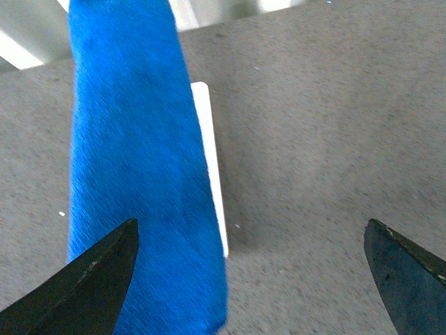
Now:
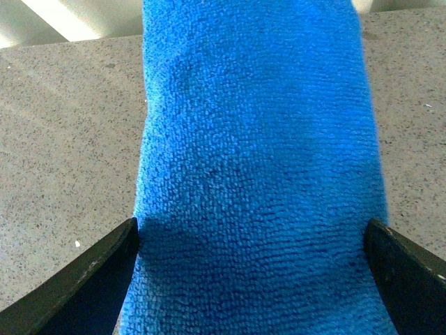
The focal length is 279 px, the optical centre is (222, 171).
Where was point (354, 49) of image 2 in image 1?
[165, 34]
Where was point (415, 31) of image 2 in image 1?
[244, 30]
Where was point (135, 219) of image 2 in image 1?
on the gripper
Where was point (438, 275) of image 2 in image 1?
on the gripper
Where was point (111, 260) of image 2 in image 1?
on the gripper
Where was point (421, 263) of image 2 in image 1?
on the gripper
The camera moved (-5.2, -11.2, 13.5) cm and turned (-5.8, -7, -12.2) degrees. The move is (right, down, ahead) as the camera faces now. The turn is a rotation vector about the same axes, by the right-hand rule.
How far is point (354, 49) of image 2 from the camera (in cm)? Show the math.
Same point in image 1: (165, 34)
Lens distortion: small
With the camera's turn undone = (165, 34) rotated by (5.8, 7, 12.2) degrees = (232, -7)
Disparity in x = 232 − 354 = -122 px
Pixels from centre = 232 − 222 = 10 px
Depth = (focal length × move right − pixels from centre × move ahead) / disparity = (279 × (-5.2) − 10 × 13.5) / (-122) = (-1450.8 − 135) / (-122) = -1585.8 / (-122) = 13.0 cm
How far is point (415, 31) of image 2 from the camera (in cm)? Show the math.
Same point in image 1: (244, 30)
Lens distortion: small
With the camera's turn undone = (244, 30) rotated by (5.8, 7, 12.2) degrees = (316, 1)
Disparity in x = 316 − 415 = -99 px
Pixels from centre = 316 − 222 = 94 px
Depth = (focal length × move right − pixels from centre × move ahead) / disparity = (279 × (-5.2) − 94 × 13.5) / (-99) = (-1450.8 − 1269) / (-99) = -2719.8 / (-99) = 27.5 cm
